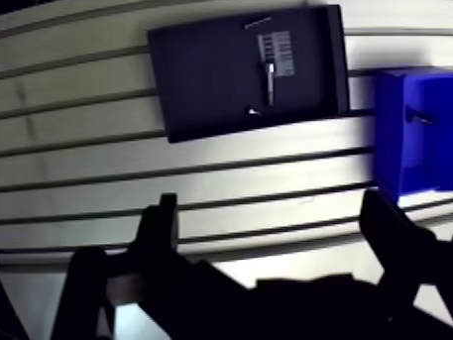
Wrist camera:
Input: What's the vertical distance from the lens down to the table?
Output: It's 427 millimetres up.
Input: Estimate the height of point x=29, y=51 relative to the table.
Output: Its height is 0 millimetres.
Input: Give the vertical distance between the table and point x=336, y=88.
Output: Its height is 28 millimetres.
